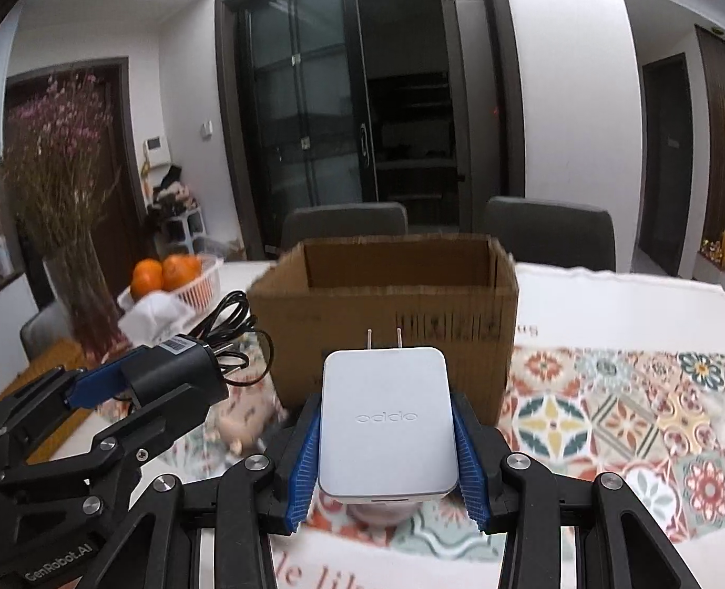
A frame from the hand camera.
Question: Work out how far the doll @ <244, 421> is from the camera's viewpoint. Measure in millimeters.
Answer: Estimated at 292 millimeters.

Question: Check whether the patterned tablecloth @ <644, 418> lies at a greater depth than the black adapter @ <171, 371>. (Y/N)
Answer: Y

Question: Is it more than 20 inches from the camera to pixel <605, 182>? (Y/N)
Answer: Y

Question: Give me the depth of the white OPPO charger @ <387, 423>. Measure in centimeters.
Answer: 9.5 centimeters.

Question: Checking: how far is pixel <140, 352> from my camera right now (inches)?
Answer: I'd say 5.2 inches.

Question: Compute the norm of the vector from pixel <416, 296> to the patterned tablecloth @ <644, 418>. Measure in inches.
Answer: About 11.8 inches apart.

